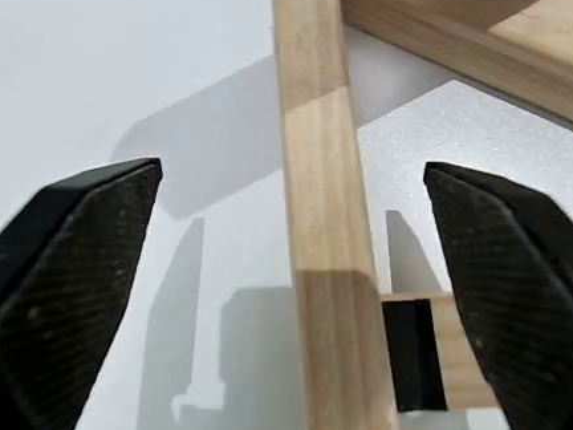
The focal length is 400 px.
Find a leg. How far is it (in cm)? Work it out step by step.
Pixel: (321, 216)
Opposite edges: (287, 208), (364, 201)
Size in pixels = sqrt((364 - 287)^2 + (208 - 201)^2) = 77 px
Real size: about 2.0 cm
Distance from the camera = focal length * real size / size in pixels = 400 * 2.0 / 77 = 10.4 cm
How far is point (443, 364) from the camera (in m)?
0.100
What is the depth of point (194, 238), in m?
0.147
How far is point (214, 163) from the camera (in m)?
0.153
